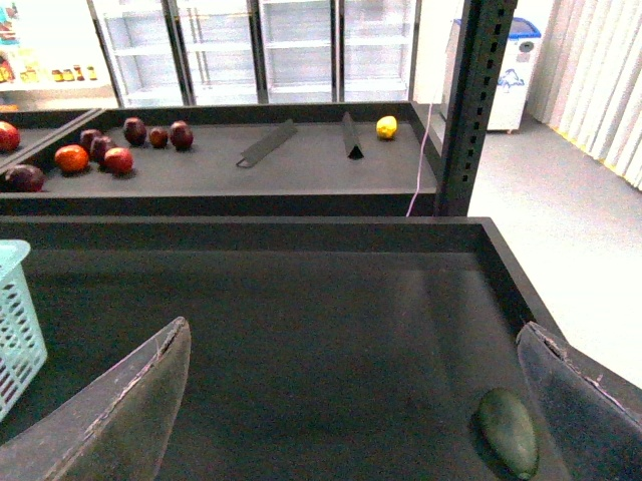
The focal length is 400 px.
1. what's the in-plane offset to the green avocado-like fruit from the tool tip's line
A: right: 8 inches; down: 13 inches
B: right: 8 inches; up: 13 inches
C: left: 8 inches; down: 13 inches
D: left: 8 inches; up: 13 inches
A
2. In this picture, how far from the camera is the green avocado-like fruit?
A: 11 inches
B: 17 inches
B
